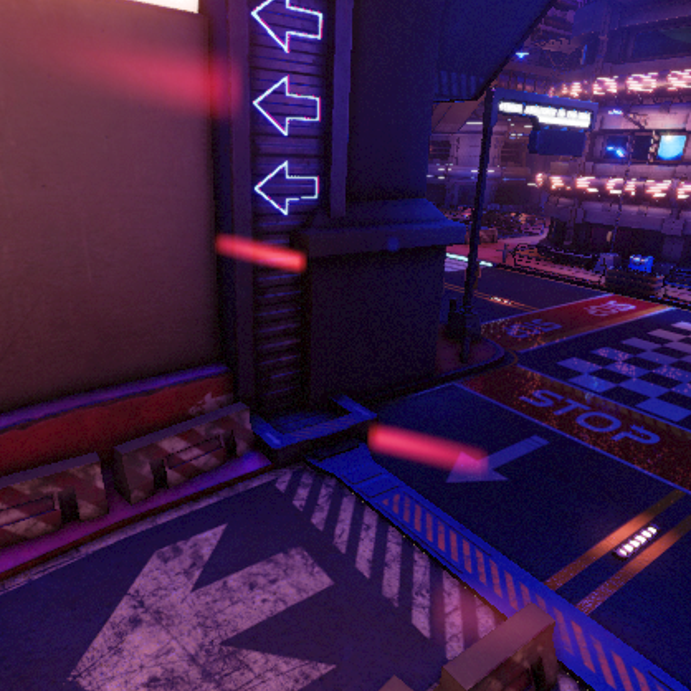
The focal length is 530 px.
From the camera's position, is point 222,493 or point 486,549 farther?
point 222,493

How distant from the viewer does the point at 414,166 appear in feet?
39.2

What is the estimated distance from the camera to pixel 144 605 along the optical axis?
6.82m

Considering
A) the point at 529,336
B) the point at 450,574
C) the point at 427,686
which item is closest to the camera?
the point at 427,686

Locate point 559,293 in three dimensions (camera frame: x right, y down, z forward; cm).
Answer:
(960, -236, 2402)

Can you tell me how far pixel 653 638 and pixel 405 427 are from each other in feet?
19.0

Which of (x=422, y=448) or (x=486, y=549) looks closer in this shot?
(x=486, y=549)

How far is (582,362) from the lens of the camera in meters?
15.8

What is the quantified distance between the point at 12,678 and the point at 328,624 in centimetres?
358

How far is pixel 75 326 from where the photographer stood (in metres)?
8.96

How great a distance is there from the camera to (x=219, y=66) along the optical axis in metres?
8.83

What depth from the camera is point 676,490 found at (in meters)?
9.84

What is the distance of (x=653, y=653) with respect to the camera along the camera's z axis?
6554 millimetres

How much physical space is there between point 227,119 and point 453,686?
8633 mm

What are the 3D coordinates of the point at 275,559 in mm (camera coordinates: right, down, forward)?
(-1028, 3105, 7711)

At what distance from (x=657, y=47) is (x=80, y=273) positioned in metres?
28.9

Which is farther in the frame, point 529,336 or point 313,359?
point 529,336

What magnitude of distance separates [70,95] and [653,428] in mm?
13159

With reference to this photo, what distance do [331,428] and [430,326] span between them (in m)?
4.21

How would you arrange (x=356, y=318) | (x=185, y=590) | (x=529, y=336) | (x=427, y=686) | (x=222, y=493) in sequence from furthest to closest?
(x=529, y=336)
(x=356, y=318)
(x=222, y=493)
(x=185, y=590)
(x=427, y=686)

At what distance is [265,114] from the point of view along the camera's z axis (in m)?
9.42

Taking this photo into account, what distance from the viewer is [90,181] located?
8462 mm

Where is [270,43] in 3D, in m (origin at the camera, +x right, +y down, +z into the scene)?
(-1.32, -5.27, 9.11)
